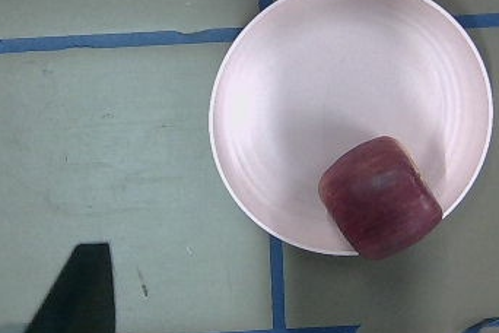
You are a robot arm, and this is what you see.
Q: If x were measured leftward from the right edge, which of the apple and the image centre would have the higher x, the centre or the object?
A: The centre.
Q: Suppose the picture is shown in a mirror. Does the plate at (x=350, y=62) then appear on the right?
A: No.
